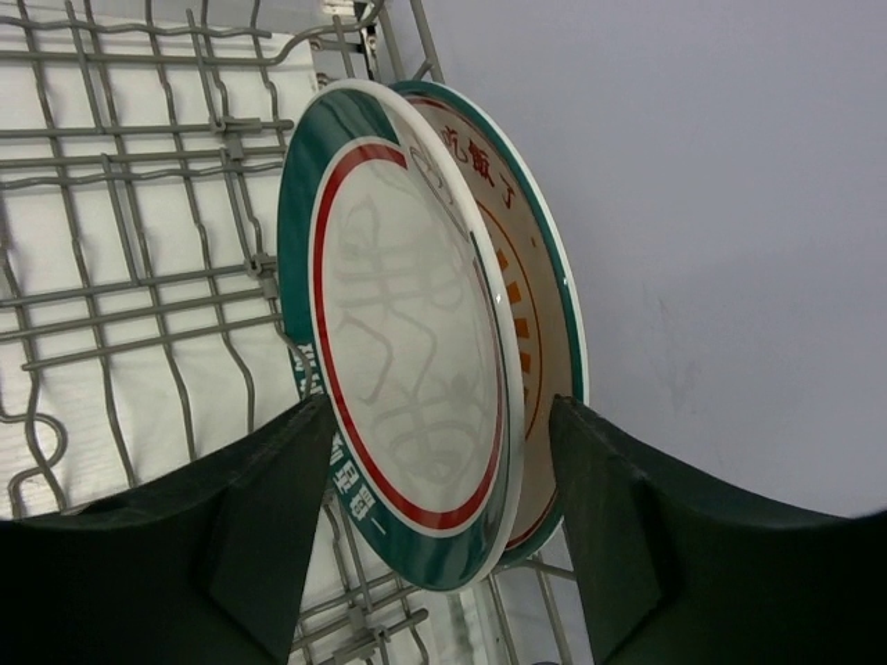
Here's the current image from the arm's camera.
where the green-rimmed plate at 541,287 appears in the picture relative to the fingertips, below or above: above
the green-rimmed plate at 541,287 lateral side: right
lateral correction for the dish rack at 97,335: left
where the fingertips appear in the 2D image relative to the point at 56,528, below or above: above
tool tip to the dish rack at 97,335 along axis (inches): 4
